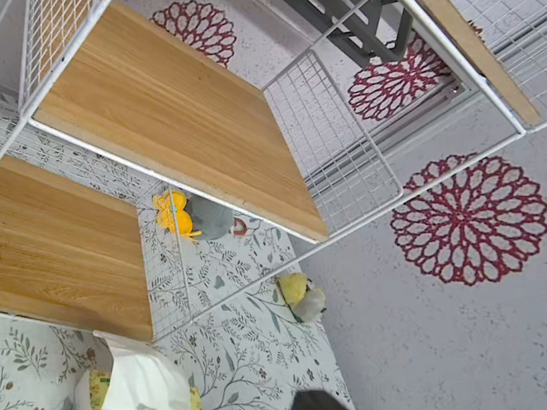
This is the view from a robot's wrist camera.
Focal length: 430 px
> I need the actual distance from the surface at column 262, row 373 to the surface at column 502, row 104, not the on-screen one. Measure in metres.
0.467 m
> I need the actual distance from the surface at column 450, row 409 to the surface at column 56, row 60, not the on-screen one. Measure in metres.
0.821 m
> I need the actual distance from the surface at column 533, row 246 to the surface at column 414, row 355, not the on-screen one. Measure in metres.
0.241 m
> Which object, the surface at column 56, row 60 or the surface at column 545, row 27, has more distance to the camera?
the surface at column 545, row 27
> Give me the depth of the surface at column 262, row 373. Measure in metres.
0.674 m
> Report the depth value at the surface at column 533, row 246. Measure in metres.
0.845 m
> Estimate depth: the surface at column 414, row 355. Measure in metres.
0.891 m
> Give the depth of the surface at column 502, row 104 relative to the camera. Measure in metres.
0.345 m
